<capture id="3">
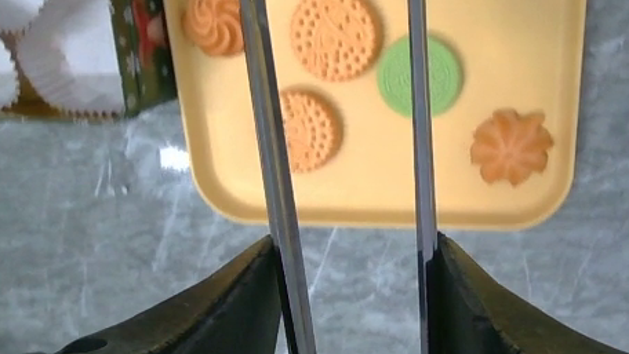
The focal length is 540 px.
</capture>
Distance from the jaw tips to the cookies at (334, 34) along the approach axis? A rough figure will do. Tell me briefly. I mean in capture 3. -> Approx. 16 centimetres.
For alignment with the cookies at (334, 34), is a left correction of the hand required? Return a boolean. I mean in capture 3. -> true
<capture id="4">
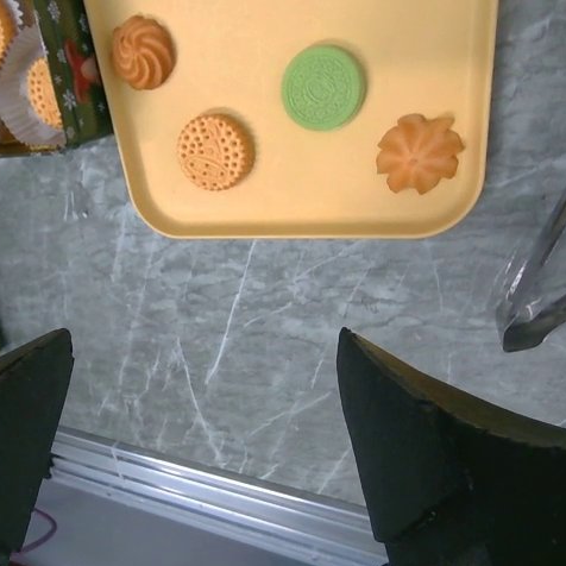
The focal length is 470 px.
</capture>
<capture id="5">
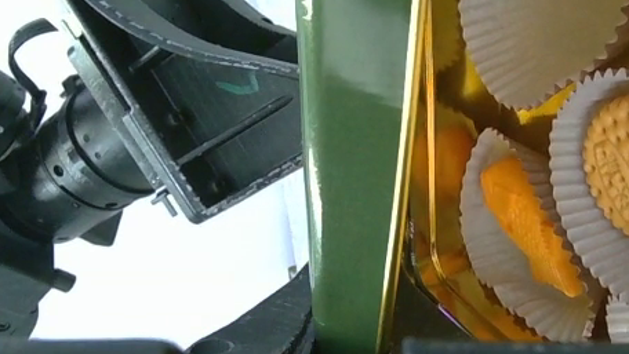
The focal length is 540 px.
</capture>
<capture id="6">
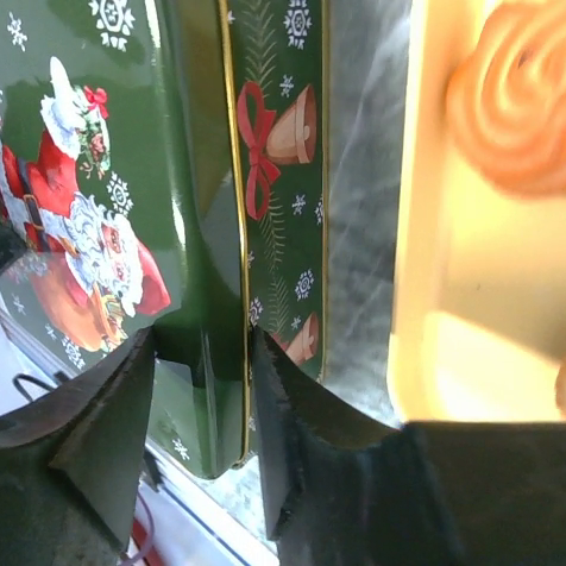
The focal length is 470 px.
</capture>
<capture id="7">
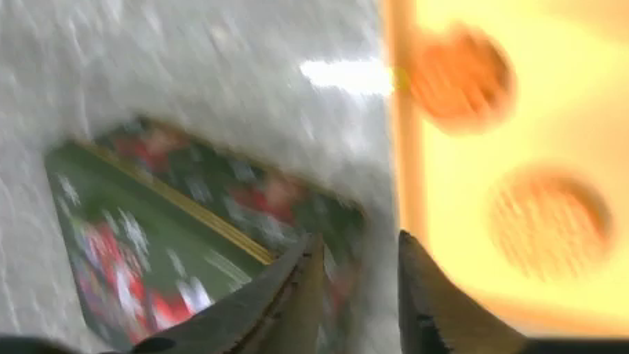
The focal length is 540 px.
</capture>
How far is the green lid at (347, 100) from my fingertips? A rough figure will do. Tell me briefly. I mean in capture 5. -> Approximately 8 centimetres.
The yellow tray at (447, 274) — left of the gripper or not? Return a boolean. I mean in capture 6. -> false
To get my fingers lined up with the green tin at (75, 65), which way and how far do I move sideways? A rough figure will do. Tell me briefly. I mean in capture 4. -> Roughly 8 centimetres left.
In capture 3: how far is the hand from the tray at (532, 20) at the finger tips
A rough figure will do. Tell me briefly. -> Something like 18 centimetres.
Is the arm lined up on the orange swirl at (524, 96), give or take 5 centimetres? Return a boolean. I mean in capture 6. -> false
